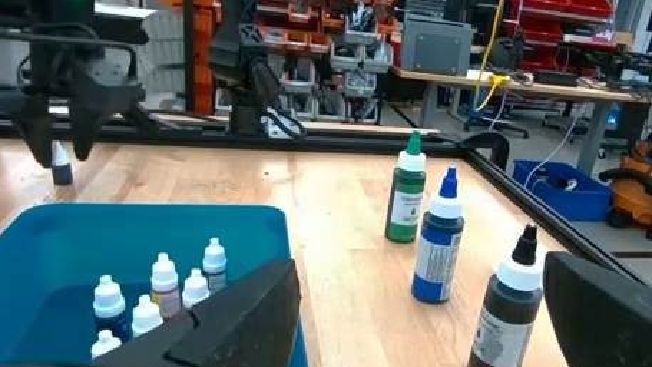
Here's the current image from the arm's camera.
(1) Give me the range from the camera to the point at (459, 331). Answer in cm. Answer in a sentence.
Solution: From where the picture was taken, the point at (459, 331) is about 36.0 cm away.
(2) How far is the point at (390, 208) from me, looking through this camera, in cm? Answer in a sentence.
Solution: The point at (390, 208) lies at roughly 49.4 cm from the camera.
(3) Find the distance between the point at (367, 32) and the camera. Answer in cm. Use a full sentence.
Solution: The distance between the camera and the point at (367, 32) comes out to 212.5 cm.
(4) Could you estimate how much farther the point at (75, 277) is from the camera than the point at (290, 288), in cm? Answer in a sentence.
Solution: The distance from the camera to the point at (75, 277) exceeds that to the point at (290, 288) by 29.6 cm.
(5) Depth order question: does the point at (39, 300) come after the point at (609, 42) going away from the camera?
Solution: no
